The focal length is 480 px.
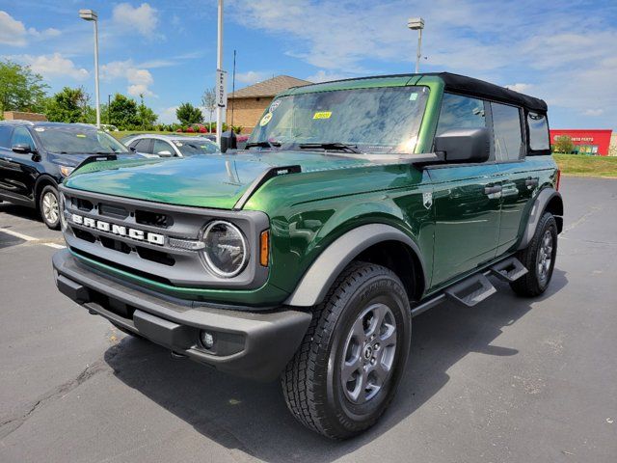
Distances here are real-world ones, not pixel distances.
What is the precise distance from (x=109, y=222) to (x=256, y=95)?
4688 cm

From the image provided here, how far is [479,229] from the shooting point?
140 inches

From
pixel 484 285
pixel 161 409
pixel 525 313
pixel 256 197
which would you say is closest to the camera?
pixel 256 197

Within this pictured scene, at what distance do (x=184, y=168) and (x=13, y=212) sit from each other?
8.94m

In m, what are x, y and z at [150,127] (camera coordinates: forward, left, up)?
(54.34, 17.66, 11.61)

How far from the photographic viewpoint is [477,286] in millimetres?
3664

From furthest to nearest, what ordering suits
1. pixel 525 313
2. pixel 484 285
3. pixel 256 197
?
1. pixel 525 313
2. pixel 484 285
3. pixel 256 197

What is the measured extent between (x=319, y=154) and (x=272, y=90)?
153 feet

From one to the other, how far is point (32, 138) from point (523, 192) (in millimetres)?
7886

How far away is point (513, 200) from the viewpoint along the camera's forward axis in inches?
162

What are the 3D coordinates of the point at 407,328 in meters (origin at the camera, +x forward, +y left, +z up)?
(2.75, -0.56, -0.55)

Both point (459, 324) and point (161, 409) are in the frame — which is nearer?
point (161, 409)

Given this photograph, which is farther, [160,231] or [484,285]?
[484,285]

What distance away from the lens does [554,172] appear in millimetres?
5145

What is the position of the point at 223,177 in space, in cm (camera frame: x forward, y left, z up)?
(233, 41, 26)

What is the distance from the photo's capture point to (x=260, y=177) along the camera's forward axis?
6.89 feet

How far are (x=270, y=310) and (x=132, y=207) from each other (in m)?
0.84

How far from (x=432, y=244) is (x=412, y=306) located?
1.47 feet

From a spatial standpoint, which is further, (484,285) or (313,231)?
(484,285)

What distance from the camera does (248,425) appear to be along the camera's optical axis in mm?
2652

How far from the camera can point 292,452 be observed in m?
2.42

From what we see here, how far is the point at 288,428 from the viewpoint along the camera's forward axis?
2633mm

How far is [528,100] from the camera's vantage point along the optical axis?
4789 millimetres
